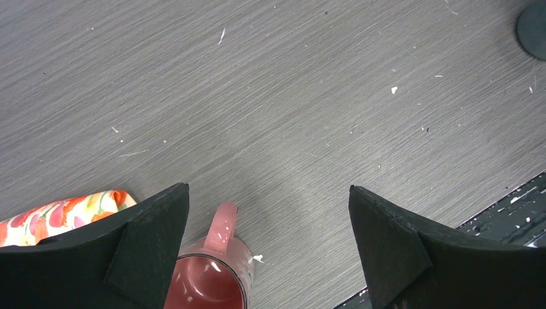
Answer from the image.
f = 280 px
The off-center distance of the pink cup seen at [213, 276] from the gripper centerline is 2.7 inches to the left.
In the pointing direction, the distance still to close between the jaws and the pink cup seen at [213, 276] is 0.8 inches.
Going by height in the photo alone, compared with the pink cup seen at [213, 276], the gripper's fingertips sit higher.
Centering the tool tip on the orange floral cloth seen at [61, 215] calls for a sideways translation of 9.0 inches to the left.
